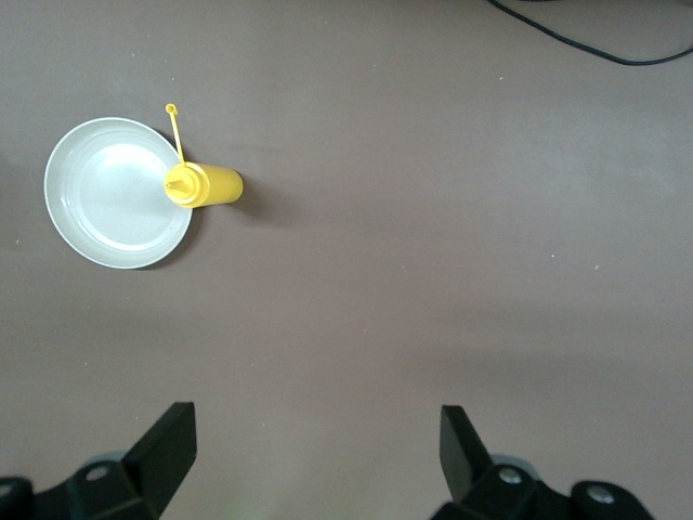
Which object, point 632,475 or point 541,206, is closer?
point 541,206

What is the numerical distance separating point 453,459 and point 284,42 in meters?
0.552

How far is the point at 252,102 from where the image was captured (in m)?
0.554

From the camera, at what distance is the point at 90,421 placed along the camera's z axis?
0.632 m

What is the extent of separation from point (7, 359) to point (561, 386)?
2.701 ft

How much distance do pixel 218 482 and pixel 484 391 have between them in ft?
1.417

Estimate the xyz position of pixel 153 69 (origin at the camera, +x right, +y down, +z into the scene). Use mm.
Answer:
(-260, -254, 550)

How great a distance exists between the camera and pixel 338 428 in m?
0.628

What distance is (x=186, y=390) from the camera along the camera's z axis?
622 mm

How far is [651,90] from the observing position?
548mm

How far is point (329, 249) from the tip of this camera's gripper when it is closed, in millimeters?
428

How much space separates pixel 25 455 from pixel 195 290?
0.383 meters

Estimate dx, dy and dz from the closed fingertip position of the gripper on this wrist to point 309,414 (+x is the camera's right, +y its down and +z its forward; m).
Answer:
(-0.049, 0.168, 0.462)

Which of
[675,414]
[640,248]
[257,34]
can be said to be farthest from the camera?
[675,414]

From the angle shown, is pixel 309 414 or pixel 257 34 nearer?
pixel 257 34

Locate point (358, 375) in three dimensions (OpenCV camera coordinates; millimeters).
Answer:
(14, 166, 614)

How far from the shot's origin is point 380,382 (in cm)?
61.6

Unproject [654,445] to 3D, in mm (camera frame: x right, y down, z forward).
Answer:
(461, 278, 627)

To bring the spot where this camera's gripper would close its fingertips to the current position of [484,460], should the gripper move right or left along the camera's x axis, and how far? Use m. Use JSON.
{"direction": "right", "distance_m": 0.048}

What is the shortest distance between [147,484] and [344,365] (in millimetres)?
507

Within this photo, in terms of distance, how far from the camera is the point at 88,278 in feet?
1.958

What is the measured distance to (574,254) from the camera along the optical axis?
0.583 meters

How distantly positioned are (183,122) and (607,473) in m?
0.807

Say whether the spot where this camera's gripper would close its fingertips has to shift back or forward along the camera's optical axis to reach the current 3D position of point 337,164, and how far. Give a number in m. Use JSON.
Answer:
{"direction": "forward", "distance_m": 0.402}

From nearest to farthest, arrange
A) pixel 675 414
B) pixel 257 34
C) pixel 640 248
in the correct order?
pixel 257 34 → pixel 640 248 → pixel 675 414

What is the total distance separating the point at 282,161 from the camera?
0.566m

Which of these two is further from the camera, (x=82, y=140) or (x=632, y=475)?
(x=632, y=475)
